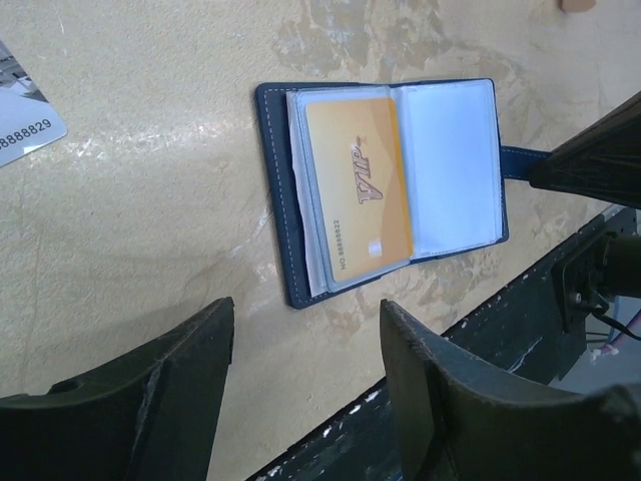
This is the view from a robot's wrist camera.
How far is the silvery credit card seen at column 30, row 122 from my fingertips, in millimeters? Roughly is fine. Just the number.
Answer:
110
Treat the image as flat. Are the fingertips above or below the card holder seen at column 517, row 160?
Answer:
below
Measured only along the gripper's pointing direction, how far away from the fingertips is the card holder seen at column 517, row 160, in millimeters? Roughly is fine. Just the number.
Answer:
121
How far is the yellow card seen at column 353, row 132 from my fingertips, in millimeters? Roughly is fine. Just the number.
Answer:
91
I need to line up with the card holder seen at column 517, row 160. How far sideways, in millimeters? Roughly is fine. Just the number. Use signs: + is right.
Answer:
129
